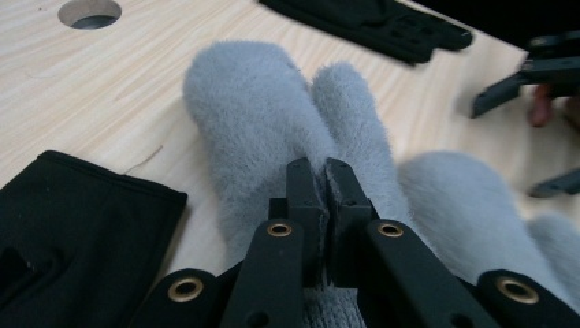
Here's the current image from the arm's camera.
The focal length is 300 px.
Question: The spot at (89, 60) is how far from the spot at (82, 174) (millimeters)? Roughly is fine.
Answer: roughly 115 millimetres

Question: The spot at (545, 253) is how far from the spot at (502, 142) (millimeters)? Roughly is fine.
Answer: roughly 107 millimetres

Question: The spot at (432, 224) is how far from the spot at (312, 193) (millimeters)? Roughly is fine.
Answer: roughly 125 millimetres

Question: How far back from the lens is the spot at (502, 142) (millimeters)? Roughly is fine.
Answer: roughly 249 millimetres

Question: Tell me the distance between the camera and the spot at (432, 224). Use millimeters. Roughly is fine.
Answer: roughly 180 millimetres

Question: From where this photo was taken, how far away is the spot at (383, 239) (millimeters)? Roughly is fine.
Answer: roughly 69 millimetres

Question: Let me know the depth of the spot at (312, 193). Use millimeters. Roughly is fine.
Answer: roughly 88 millimetres

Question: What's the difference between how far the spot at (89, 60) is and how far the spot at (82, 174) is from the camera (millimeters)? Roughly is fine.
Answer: roughly 64 millimetres

